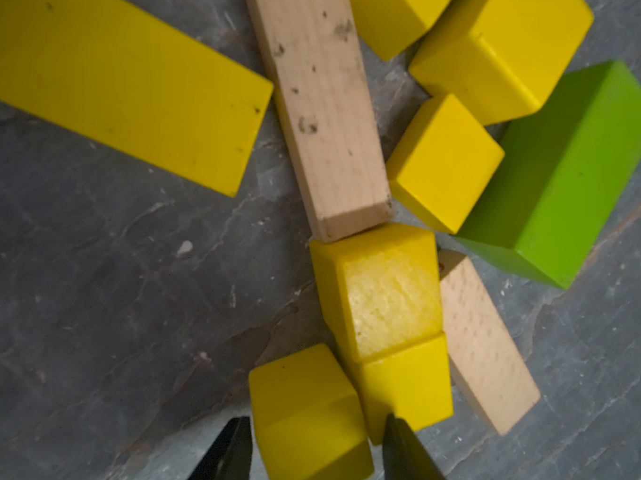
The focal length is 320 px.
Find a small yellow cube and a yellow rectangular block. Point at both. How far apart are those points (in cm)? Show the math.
Small yellow cube: pixel (307, 412), depth ≈ 8.6 cm
Yellow rectangular block: pixel (64, 52), depth ≈ 7.0 cm
Difference in the image plane ≈ 9.8 cm
Depth difference = 8.6 - 7.0 = 1.6 cm
Distance = √(difference in the image plane² + depth difference²) = √(9.8² + 1.6²) = 9.9 cm
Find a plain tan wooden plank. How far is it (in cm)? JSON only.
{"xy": [304, 25], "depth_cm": 8.1}
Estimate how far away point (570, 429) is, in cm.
16.4
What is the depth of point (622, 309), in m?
0.158
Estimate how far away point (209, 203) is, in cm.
9.5
